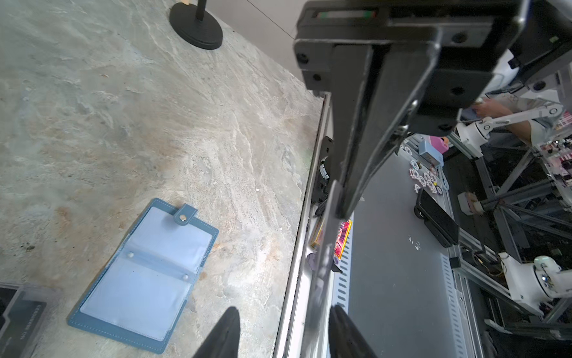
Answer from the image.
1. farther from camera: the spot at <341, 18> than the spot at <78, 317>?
no
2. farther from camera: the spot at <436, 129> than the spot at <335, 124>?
yes
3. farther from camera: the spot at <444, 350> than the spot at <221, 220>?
yes
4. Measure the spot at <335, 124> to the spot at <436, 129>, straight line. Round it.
3 inches
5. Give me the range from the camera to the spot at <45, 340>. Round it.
8 inches
